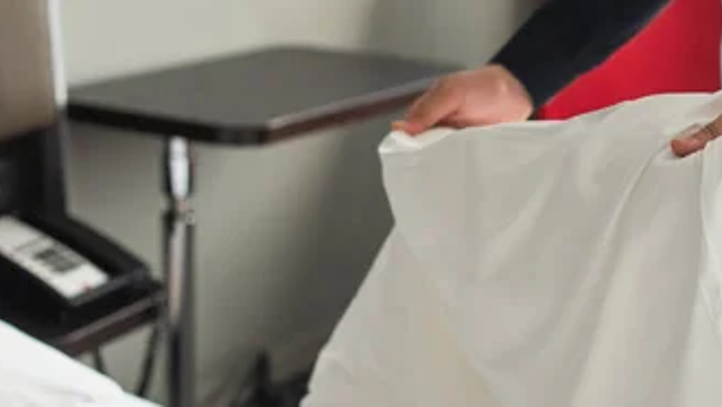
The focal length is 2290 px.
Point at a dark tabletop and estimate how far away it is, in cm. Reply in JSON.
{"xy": [257, 92], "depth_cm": 274.7}
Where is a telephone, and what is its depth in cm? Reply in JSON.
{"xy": [49, 263], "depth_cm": 245.0}
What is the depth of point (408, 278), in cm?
204.7
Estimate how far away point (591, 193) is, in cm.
186.4
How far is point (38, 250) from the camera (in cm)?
246.7
